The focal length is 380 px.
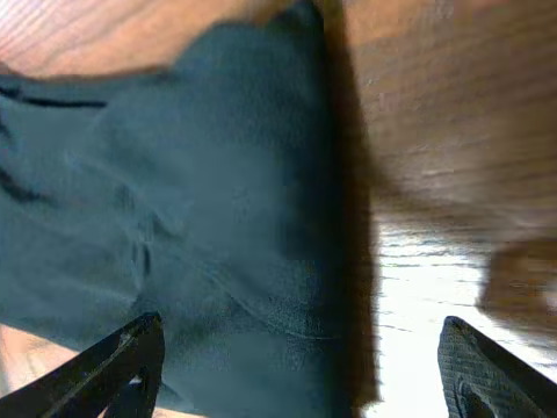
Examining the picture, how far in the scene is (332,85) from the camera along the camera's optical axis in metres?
0.119

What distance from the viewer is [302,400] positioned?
13.0cm

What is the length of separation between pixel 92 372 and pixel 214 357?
0.095 meters

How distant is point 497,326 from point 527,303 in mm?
10

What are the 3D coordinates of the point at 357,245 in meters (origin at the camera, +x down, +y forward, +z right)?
(0.012, 0.121, 0.026)

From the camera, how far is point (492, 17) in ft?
0.282

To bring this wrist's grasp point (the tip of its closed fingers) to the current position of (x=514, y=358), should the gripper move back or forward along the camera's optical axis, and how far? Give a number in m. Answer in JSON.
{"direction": "back", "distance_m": 0.024}

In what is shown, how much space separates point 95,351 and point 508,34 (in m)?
0.113

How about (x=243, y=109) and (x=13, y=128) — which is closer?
(x=243, y=109)

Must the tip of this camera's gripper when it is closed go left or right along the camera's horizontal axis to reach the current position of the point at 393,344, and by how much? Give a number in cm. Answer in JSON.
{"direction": "right", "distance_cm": 3.1}

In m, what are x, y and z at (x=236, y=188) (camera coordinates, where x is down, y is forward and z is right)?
(-0.007, 0.135, -0.015)

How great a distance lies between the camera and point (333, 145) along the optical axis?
0.391 feet

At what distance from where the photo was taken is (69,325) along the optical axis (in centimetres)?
30.4

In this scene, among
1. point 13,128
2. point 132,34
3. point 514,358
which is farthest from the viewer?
point 13,128

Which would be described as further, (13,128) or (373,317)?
(13,128)

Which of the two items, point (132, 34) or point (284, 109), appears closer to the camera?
point (284, 109)

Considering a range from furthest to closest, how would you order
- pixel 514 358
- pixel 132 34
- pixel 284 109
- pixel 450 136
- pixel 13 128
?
pixel 13 128, pixel 132 34, pixel 284 109, pixel 450 136, pixel 514 358

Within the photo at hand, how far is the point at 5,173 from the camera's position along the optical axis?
1.094 ft

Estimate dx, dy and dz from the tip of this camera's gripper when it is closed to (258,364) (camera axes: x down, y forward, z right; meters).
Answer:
(0.023, 0.046, -0.013)

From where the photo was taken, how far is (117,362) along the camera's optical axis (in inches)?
2.96

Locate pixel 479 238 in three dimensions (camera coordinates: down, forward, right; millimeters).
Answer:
(8, 96, 53)

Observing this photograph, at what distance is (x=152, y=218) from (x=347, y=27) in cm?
12.8

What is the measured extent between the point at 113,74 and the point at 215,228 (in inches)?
4.80

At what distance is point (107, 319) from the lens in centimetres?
25.2

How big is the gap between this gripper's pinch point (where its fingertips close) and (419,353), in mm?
42

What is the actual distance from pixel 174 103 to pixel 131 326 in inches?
3.57

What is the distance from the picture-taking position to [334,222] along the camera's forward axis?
0.122 metres
